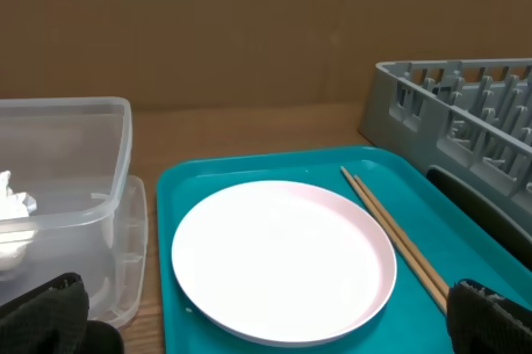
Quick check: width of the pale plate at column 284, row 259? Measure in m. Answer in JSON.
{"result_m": 0.182}

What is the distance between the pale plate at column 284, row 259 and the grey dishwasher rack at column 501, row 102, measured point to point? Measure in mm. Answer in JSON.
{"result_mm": 459}

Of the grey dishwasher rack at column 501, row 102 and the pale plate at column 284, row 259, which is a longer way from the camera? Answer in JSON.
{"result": "grey dishwasher rack"}

